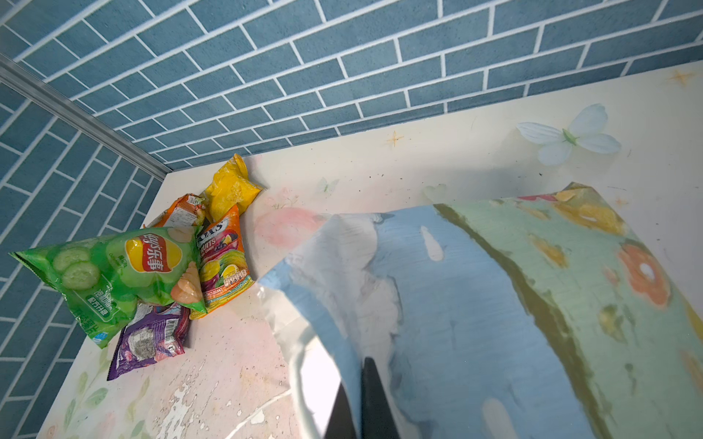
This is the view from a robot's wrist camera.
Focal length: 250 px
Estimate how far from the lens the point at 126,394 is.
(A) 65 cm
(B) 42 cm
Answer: (B) 42 cm
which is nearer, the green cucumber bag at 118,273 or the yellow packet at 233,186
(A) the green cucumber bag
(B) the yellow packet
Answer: (A) the green cucumber bag
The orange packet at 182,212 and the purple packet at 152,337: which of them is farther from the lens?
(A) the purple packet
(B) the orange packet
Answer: (B) the orange packet
